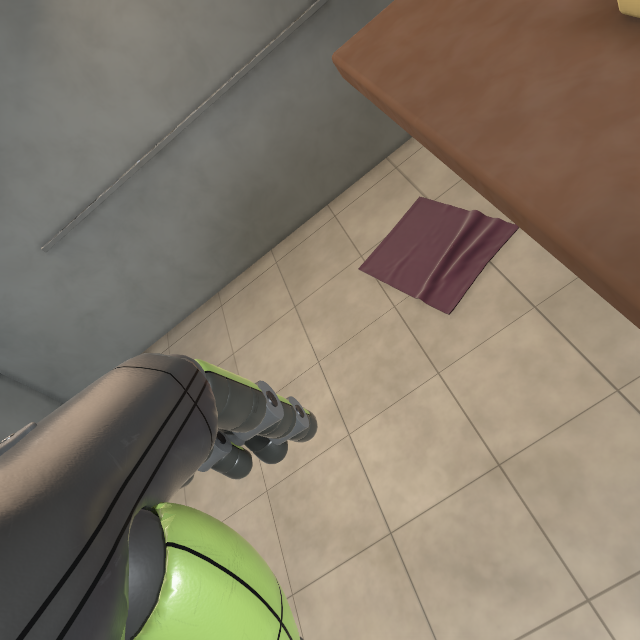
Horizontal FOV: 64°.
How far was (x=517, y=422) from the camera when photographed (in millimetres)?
1189

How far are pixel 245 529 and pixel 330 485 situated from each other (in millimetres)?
295

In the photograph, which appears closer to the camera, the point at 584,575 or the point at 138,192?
the point at 584,575

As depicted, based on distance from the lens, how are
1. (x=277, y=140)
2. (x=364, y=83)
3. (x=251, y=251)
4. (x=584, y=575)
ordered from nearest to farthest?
(x=364, y=83) < (x=584, y=575) < (x=277, y=140) < (x=251, y=251)

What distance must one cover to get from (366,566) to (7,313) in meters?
1.659

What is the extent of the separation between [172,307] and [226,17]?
112.9 cm

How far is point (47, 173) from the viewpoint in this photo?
5.665 feet

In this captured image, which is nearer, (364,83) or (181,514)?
(181,514)

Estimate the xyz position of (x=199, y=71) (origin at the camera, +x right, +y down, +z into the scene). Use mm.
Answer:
(-391, -806, 1668)

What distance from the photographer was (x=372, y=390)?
1473 millimetres

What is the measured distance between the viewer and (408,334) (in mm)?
1509

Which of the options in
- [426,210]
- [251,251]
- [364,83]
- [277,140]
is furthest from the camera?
[251,251]

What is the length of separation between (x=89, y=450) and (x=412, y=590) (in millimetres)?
1200

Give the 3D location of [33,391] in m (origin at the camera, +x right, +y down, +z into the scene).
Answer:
(-1.255, 0.313, 2.252)

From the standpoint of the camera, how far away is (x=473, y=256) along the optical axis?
152.3 cm

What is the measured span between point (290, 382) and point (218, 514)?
0.454m

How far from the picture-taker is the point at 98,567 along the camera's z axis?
2.98 inches

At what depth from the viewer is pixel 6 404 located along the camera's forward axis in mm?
2086

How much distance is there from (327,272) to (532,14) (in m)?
1.323

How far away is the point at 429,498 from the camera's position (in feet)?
3.969

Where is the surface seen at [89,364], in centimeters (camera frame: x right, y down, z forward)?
(-101.6, 19.6, 226.6)

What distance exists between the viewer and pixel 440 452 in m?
1.256

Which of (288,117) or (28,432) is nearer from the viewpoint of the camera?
(28,432)
